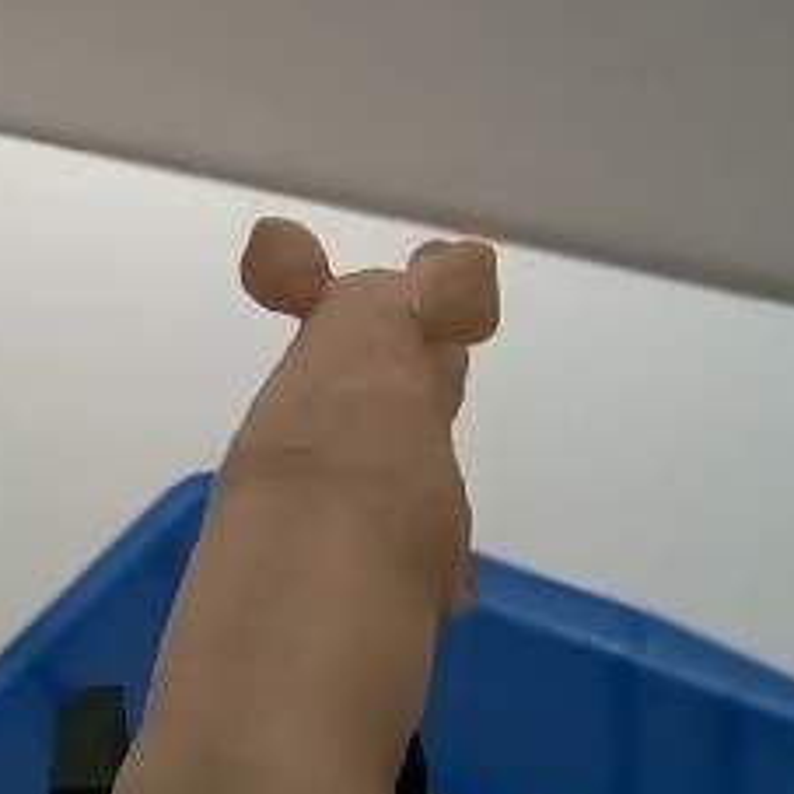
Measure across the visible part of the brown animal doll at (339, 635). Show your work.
Actual span ≈ 2.7 cm
Edges: (177, 602), (431, 654)
Span in pixels = √((431 - 177)² + (654 - 602)²) = 259 px
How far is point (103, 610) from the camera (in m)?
0.342
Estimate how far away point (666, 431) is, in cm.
44.9
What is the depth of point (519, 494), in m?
0.442
